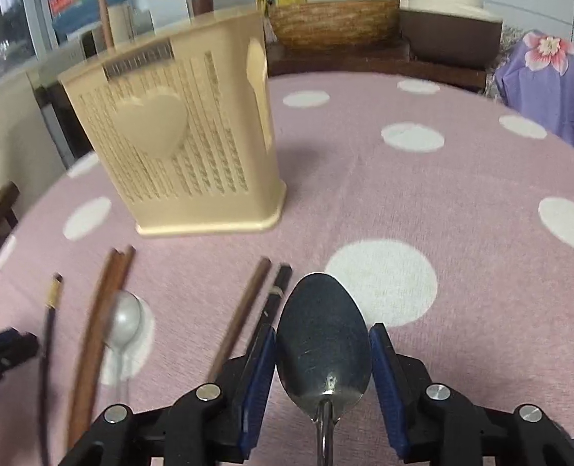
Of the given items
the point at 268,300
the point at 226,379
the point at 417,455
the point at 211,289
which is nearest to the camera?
the point at 417,455

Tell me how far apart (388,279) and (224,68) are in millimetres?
157

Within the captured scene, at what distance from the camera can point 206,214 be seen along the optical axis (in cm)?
23.9

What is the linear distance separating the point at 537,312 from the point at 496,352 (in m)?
0.043

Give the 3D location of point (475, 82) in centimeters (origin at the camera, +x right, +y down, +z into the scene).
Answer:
(39.7, -33.9, 54.4)

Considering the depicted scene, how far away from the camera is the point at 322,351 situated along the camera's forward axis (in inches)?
4.18

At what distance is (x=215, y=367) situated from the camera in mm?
159

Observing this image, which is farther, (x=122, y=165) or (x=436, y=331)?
(x=122, y=165)

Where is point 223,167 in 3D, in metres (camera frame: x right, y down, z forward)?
(-0.043, -0.044, 0.206)

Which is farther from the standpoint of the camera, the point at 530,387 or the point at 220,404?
the point at 530,387

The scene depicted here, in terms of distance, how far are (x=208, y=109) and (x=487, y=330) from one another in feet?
0.676

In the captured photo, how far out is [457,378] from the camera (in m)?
0.130

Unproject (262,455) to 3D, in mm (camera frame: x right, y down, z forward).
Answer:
(-14, 103, 122)

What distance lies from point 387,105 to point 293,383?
1.280 feet

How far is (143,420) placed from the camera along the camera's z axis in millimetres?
70

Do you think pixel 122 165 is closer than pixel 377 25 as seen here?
Yes

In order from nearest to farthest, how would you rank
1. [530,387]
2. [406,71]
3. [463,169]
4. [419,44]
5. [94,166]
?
[530,387] → [463,169] → [94,166] → [419,44] → [406,71]

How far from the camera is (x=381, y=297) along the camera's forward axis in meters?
0.177

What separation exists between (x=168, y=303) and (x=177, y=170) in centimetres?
9.1

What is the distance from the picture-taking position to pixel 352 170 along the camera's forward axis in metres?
0.280

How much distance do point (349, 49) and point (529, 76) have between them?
0.437 meters

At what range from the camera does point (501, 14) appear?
0.685 metres

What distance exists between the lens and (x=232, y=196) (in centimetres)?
22.3
